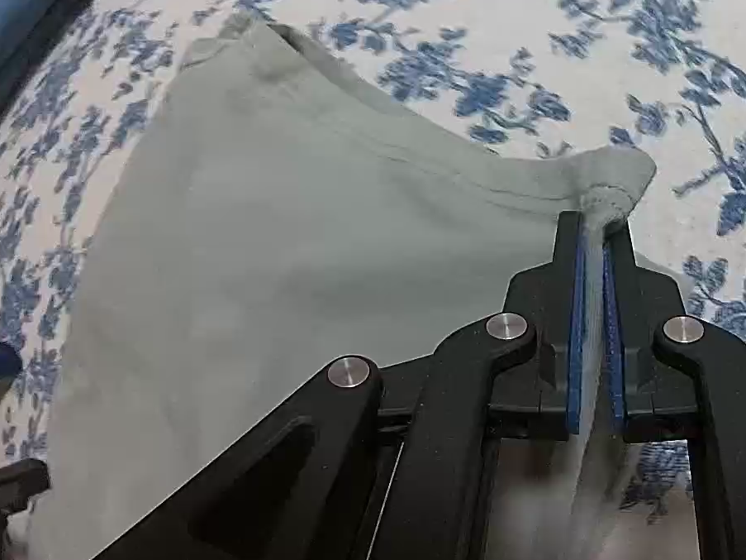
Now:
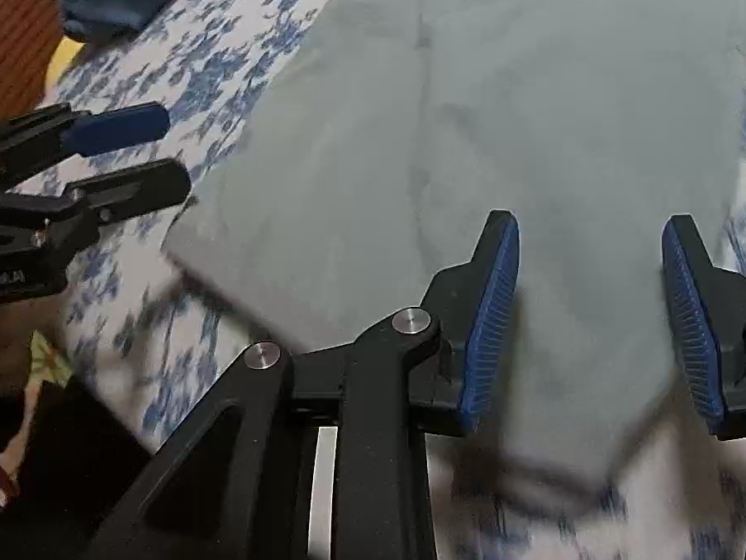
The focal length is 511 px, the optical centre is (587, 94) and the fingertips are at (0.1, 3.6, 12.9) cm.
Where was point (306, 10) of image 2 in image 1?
[82, 232]
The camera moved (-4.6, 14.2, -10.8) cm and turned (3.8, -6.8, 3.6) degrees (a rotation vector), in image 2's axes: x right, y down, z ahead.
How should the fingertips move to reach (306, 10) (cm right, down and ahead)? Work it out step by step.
Same point in image 1: (82, 232)
Lens distortion: too large to triangulate
Depth by eye: about 27.4 cm
Right of the camera: about -17.1 cm
Down from the camera: about -5.1 cm
From the fingertips = (right, down, depth) - fingertips = (-17.1, -5.1, 27.4) - (0.1, 3.6, 12.9) = (-17.2, -8.7, 14.5) cm
Between the fingers? no
